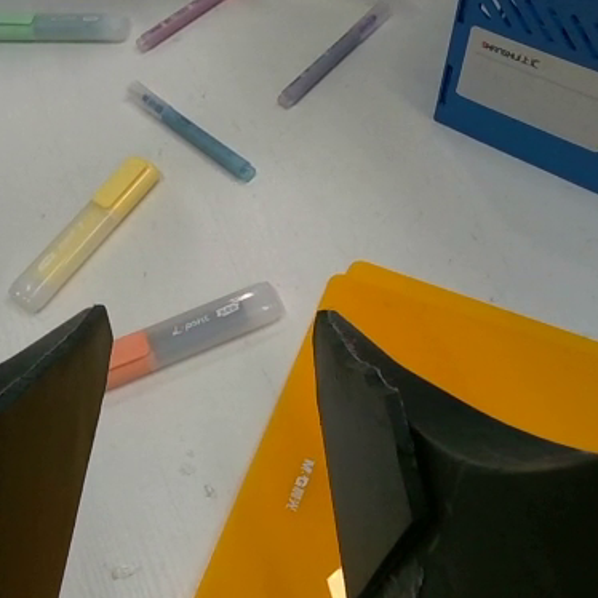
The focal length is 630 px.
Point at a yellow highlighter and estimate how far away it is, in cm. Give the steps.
Pixel: (131, 183)
Opposite edges: (19, 305), (150, 162)
Span in pixels = sqrt((150 - 19)**2 + (305 - 162)**2) = 194 px
Physical span ~ 11.7 cm
Depth = focal length * physical span / span in pixels = 630 * 11.7 / 194 = 38.0 cm
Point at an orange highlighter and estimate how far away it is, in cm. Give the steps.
Pixel: (239, 314)
Opposite edges: (182, 316), (197, 353)
Span in pixels = sqrt((197 - 182)**2 + (353 - 316)**2) = 40 px
Physical span ~ 2.3 cm
Depth = focal length * physical span / span in pixels = 630 * 2.3 / 40 = 36.2 cm
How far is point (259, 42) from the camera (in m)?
0.47
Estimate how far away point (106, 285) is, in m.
0.37
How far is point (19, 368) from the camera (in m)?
0.10
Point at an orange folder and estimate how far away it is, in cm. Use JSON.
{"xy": [582, 394], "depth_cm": 30.5}
